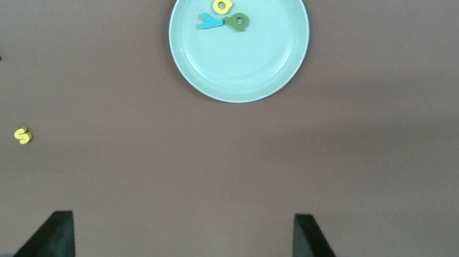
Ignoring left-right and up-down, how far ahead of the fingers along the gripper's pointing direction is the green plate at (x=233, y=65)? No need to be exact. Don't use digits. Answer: sixteen inches
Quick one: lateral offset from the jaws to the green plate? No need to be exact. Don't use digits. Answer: right by two inches
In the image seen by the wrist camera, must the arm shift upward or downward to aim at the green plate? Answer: up
